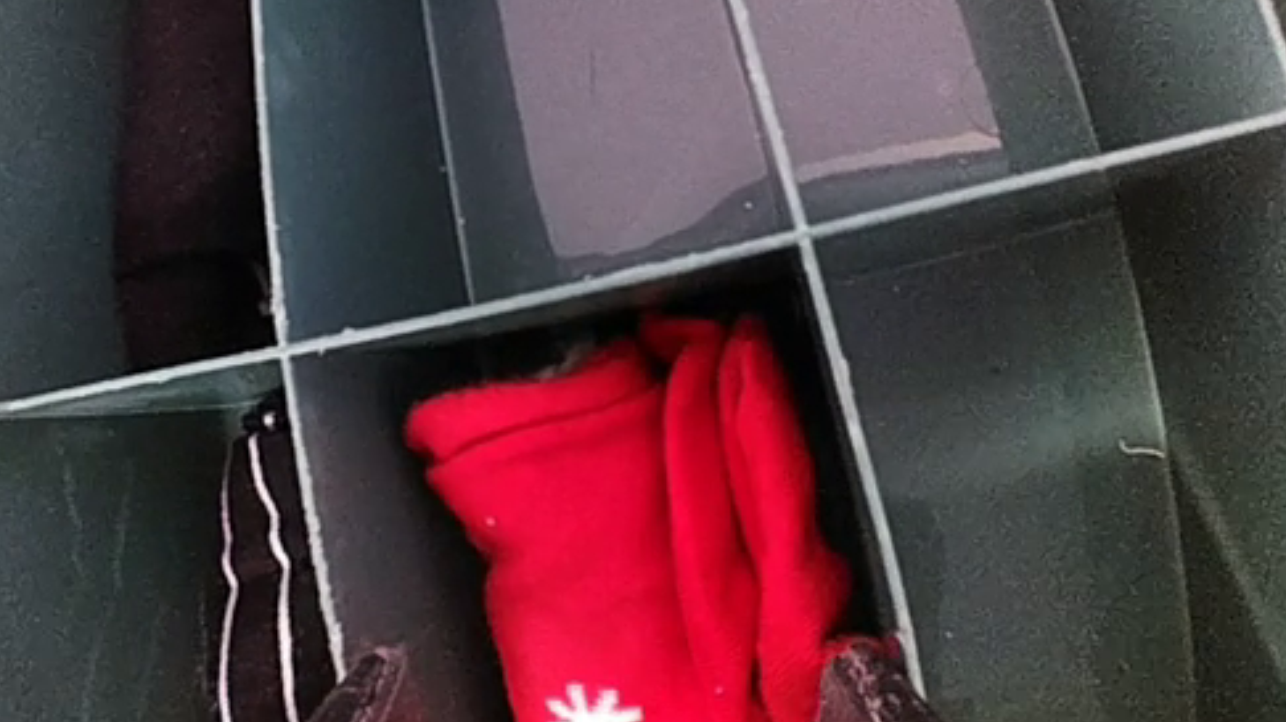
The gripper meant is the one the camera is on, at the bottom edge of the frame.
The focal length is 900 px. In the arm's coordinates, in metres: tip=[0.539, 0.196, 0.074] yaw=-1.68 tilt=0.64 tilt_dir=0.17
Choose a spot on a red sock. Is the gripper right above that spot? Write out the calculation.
Red sock: at (546, 466)
Where the gripper would land: (649, 644)
Offset right in the picture: about -0.014 m
Offset up in the picture: about 0.025 m
Picture right, in the arm's axes = (cos(yaw), sin(yaw)) = (cos(-1.68), sin(-1.68)) = (-0.109, -0.994)
Picture up, in the arm's axes = (-sin(yaw), cos(yaw)) = (0.994, -0.109)
Move = offset right * picture right + offset up * picture up = -0.014 * (-0.109, -0.994) + 0.025 * (0.994, -0.109) = (0.026, 0.011) m
Target = tip + move = (0.539, 0.196) + (0.026, 0.011) = (0.565, 0.207) m
Length of the move = sqrt(0.026^2 + 0.011^2) = 0.028 m
Lined up (within 0.02 m)? 0.028 >= 0.02, so no
